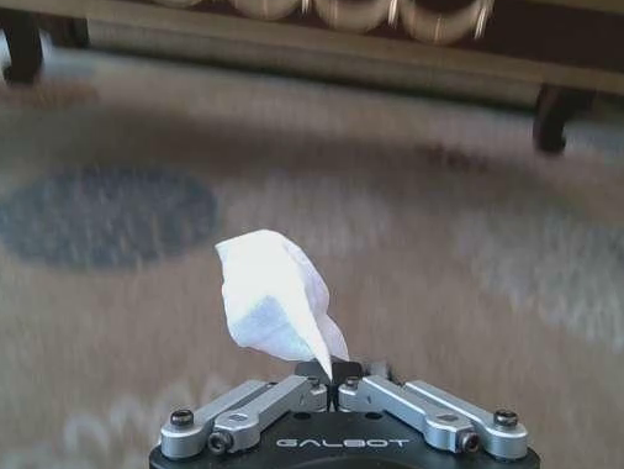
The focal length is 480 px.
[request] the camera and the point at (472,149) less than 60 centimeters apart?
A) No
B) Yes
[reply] A) No
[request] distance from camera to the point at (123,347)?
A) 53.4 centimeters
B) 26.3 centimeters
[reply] A) 53.4 centimeters
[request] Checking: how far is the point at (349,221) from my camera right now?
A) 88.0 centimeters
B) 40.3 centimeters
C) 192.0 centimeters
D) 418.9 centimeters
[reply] A) 88.0 centimeters
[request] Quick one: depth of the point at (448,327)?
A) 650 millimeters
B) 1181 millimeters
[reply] A) 650 millimeters
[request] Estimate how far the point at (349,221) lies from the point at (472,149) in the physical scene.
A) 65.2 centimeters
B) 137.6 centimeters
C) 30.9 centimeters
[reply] A) 65.2 centimeters
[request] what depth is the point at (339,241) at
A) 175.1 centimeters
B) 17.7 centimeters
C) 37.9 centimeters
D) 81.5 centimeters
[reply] D) 81.5 centimeters
